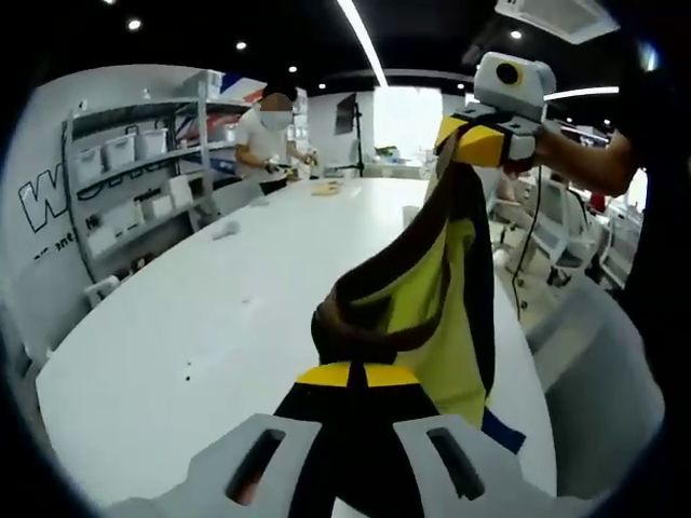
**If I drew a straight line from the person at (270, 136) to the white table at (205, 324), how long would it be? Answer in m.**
I'd say 1.39 meters.

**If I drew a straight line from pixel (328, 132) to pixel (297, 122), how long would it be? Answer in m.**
I'd say 0.96 meters.

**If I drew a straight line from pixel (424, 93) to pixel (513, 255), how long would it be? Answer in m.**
I'd say 4.53 meters.

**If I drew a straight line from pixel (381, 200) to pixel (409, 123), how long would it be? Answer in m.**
I'd say 4.59 meters.

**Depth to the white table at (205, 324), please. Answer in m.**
Depth: 0.40 meters.

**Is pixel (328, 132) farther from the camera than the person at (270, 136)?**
Yep

